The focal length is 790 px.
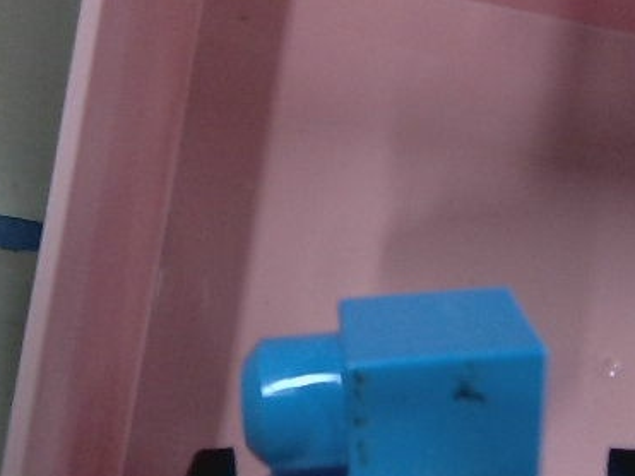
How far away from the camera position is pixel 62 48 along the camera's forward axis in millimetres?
252

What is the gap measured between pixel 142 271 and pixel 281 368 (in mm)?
83

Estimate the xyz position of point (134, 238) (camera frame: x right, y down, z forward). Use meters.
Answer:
(-0.050, 0.000, 0.222)

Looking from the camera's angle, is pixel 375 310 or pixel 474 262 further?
pixel 474 262

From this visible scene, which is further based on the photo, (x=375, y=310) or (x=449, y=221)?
(x=449, y=221)

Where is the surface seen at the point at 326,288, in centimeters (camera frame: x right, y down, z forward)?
(0.3, 1.6, 26.0)

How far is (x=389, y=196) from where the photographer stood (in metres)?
0.259

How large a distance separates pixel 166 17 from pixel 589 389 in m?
0.184

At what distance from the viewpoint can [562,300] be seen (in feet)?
0.875

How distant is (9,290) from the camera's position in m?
0.260

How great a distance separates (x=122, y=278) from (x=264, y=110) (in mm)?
73

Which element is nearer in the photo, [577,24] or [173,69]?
[173,69]

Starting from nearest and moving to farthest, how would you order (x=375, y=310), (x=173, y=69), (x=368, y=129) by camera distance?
(x=375, y=310) → (x=173, y=69) → (x=368, y=129)

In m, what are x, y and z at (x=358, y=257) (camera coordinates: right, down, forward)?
(0.014, 0.006, 0.260)

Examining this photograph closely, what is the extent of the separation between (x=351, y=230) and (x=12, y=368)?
116mm

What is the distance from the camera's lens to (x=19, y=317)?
0.855 ft

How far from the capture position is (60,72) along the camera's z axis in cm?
25.3

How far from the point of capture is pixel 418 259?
26.2 centimetres

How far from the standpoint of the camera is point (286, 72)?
25.3cm

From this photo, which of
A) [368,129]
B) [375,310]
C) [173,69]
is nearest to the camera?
[375,310]

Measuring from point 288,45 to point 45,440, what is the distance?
0.140 meters

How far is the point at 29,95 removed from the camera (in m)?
0.253

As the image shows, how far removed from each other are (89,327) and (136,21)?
0.235ft
